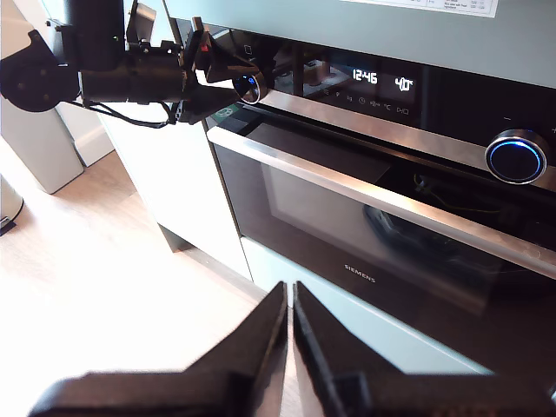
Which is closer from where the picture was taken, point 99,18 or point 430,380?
point 430,380

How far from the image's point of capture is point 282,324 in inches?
4.07

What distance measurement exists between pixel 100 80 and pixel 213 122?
319 mm

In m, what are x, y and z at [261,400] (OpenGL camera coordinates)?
(-0.004, -0.039, -0.080)

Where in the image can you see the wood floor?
[113,252]

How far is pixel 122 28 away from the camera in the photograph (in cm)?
43.4

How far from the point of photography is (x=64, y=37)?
1.297ft

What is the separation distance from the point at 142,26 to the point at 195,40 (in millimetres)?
93

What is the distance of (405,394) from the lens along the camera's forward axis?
0.175ft

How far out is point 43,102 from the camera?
0.40 m

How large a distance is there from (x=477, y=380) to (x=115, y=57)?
46.8cm

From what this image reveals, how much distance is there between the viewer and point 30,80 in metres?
0.38

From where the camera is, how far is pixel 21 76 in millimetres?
378

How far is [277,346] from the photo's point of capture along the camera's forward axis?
0.320ft

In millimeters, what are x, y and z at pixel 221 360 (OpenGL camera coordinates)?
(-13, -32, -82)

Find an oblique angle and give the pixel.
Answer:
(247,84)

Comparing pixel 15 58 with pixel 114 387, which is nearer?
pixel 114 387

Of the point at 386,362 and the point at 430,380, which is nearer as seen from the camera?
the point at 430,380
